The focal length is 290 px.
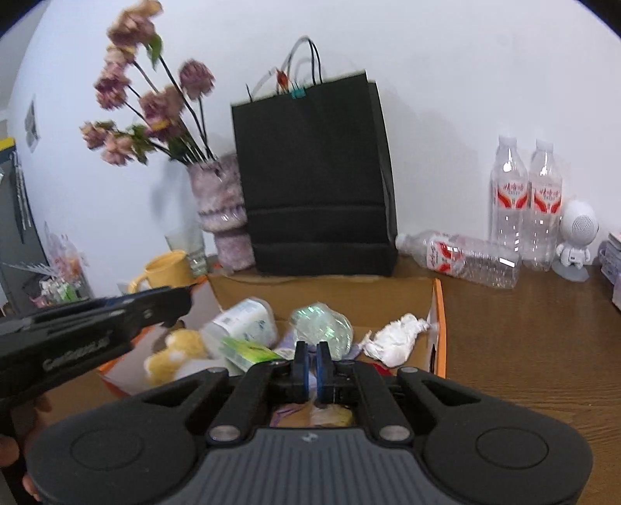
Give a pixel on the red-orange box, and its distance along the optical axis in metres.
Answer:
[437,311], 0.256 metres

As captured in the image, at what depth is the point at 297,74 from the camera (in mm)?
450

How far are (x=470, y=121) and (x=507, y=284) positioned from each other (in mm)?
275

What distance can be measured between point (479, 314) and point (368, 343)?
172mm

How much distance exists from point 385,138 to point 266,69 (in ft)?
0.943

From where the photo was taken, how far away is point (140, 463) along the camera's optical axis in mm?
40

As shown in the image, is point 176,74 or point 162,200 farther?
point 162,200

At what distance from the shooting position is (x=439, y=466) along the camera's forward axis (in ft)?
0.140

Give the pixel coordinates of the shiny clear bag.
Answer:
[321,326]

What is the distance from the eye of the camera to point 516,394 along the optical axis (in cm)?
21.7

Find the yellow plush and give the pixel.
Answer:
(175,349)

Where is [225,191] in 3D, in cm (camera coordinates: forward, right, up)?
(51.8, -16.3, 17.0)

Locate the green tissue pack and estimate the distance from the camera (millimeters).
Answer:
[248, 352], 261 millimeters

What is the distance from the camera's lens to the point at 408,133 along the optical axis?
1.430 feet

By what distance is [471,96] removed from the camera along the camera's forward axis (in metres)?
0.354

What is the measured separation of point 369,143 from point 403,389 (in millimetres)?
366

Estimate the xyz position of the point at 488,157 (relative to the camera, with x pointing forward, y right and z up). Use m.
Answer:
(0.395, 0.305, 0.210)

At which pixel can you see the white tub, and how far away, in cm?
[244, 323], 31.1 cm

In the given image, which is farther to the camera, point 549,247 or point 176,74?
point 176,74

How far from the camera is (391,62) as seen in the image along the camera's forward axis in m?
0.379

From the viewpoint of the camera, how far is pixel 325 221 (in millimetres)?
458

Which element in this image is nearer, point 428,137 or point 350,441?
point 350,441

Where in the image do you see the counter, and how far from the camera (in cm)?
(524, 349), 26.3 cm
